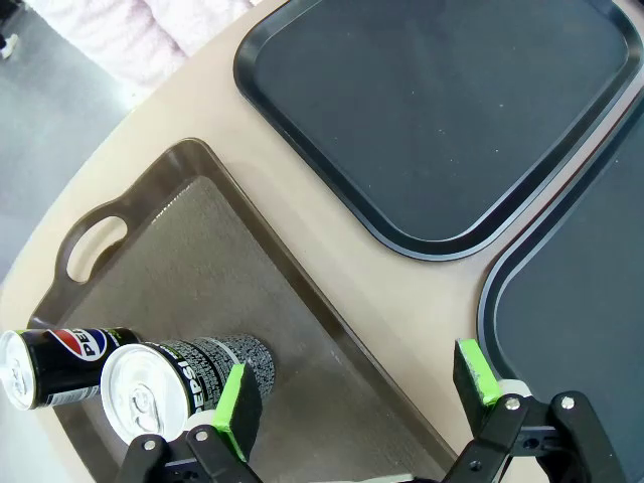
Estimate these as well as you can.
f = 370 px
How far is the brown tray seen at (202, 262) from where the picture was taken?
approx. 26.8 cm
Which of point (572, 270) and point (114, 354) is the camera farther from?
point (572, 270)
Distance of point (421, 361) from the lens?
approx. 22.9 cm
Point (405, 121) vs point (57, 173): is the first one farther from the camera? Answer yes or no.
no
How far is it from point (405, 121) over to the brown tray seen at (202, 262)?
approx. 18.4 cm
